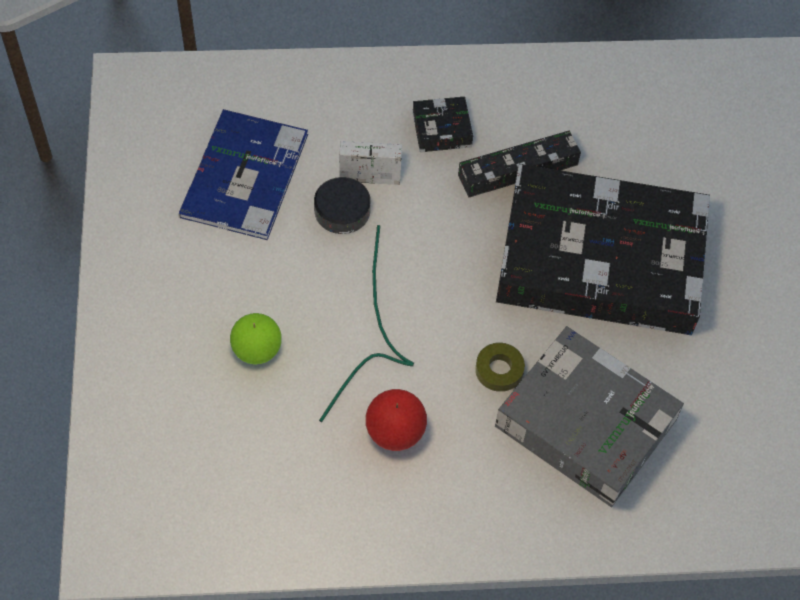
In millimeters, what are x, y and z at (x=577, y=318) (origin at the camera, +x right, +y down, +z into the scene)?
(259, 27, 2102)

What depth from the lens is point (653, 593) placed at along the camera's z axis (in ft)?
8.935

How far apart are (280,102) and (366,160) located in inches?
8.40

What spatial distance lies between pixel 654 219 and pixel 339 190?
1.537 ft

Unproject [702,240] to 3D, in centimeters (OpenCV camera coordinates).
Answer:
(44.2, -8.7, 210.9)

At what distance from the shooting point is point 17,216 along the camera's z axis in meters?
3.101

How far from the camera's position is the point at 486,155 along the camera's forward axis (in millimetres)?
2198

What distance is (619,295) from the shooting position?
205.7 cm

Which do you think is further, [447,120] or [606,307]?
[447,120]

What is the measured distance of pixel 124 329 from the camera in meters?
2.069

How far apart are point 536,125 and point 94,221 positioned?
0.700 m

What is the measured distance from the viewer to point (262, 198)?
217.5cm

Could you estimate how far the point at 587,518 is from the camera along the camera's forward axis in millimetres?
1946

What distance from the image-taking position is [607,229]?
2.113 metres

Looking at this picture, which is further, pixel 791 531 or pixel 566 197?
pixel 566 197

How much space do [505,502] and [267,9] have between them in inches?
71.10

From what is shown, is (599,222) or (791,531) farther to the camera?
(599,222)
